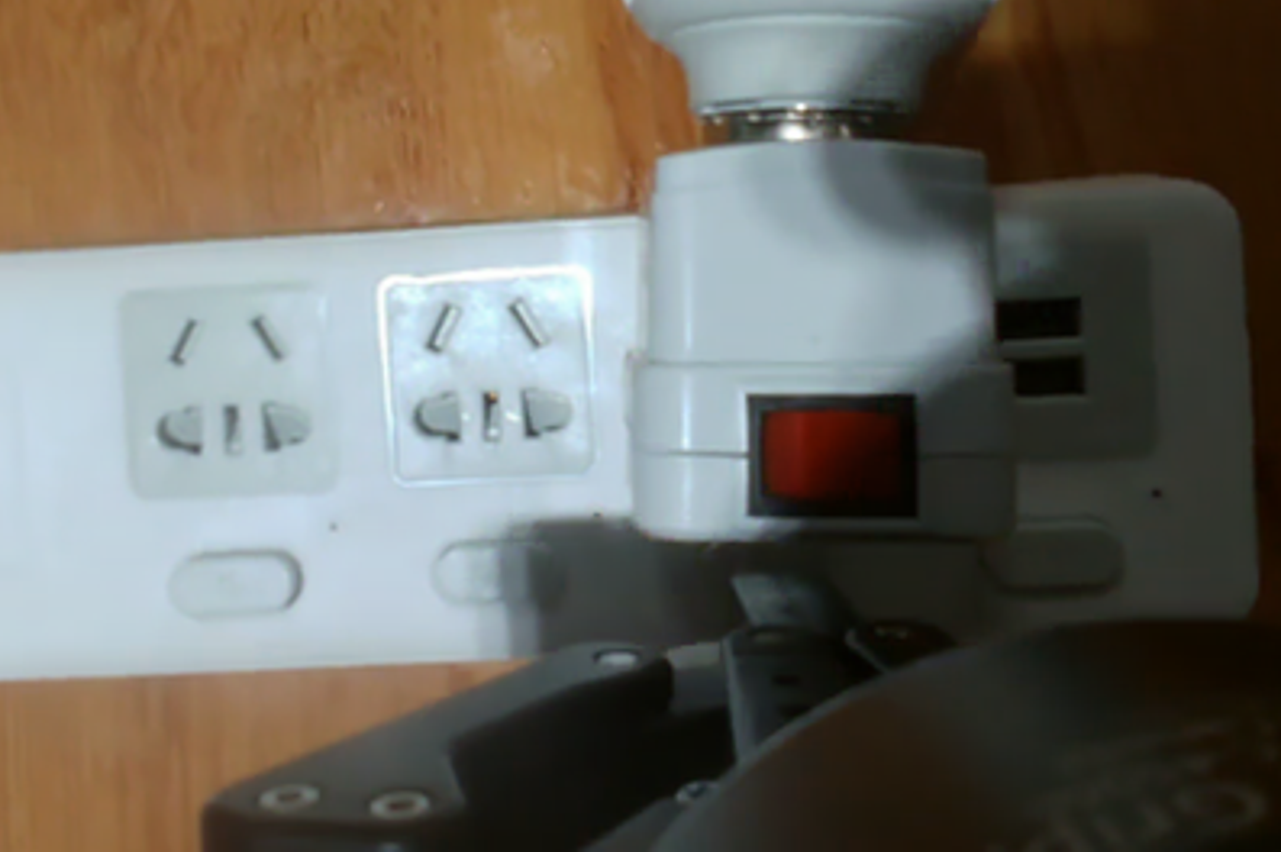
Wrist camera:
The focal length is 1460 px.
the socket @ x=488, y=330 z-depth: 0.229 meters
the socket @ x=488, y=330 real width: 0.033 meters
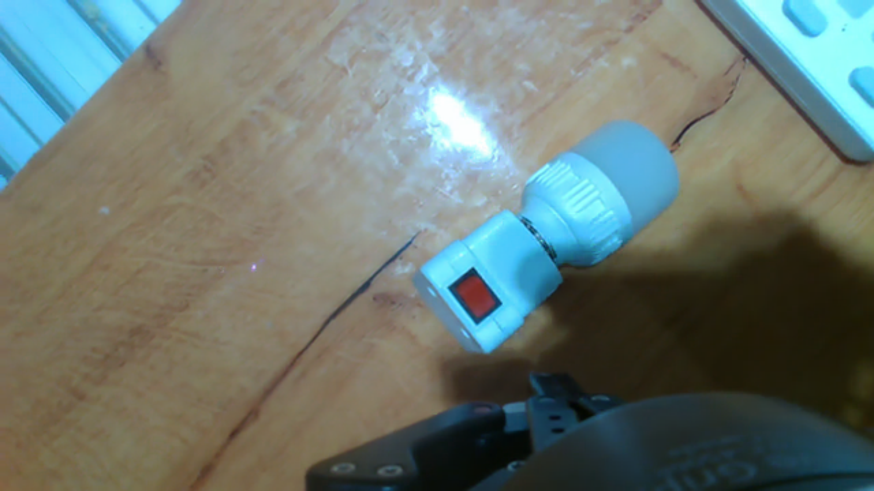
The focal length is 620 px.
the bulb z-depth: 0.253 meters
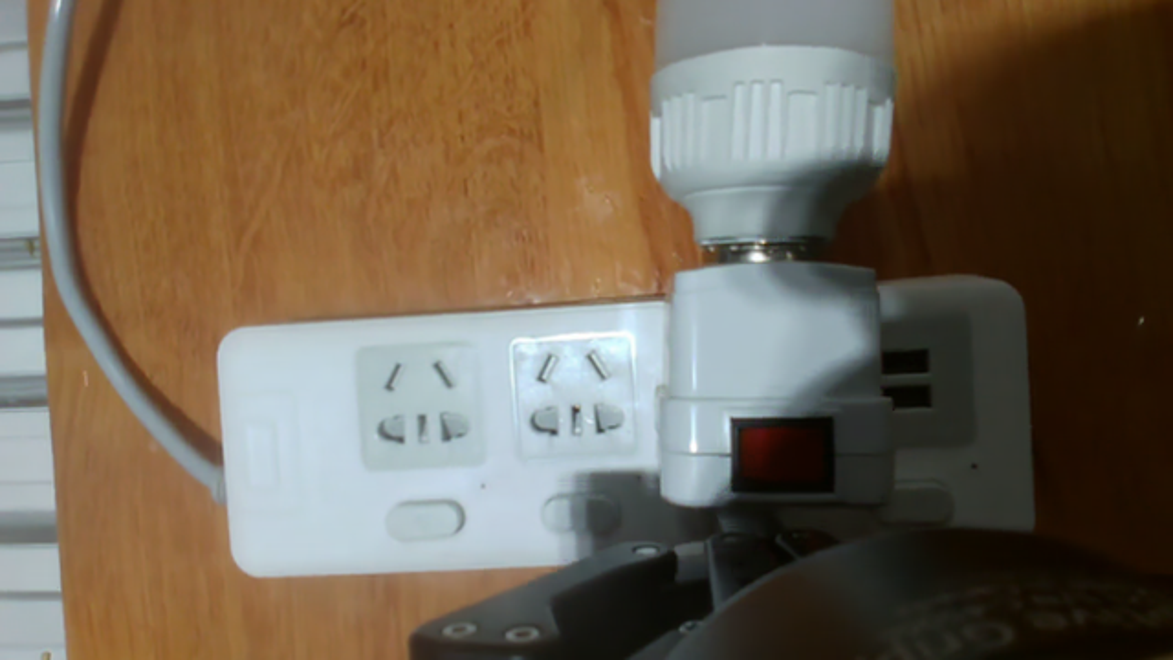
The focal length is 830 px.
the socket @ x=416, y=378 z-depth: 0.223 meters
